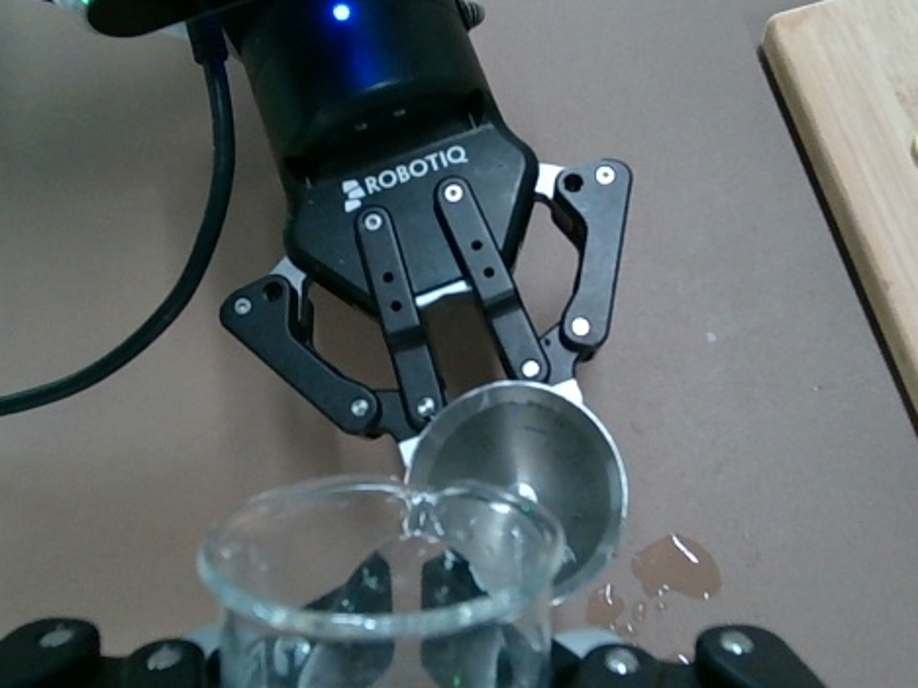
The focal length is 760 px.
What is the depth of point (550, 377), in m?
0.186
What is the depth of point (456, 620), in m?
0.101
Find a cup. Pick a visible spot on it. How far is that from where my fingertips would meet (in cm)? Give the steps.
Where the fingertips would meet: pixel (418, 591), depth ≈ 16.4 cm
Cup: pixel (387, 626), depth ≈ 9.8 cm
Forward = object depth - fingertip depth = 9.8 - 16.4 = -6.6 cm
Right of the fingertips ≈ 0.0 cm
Down from the fingertips ≈ -2.0 cm
Straight-line distance = √(forward² + right² + down²) = √((-6.6)² + 0.0² + (-2.0)²) = 6.9 cm
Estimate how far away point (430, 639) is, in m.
0.098
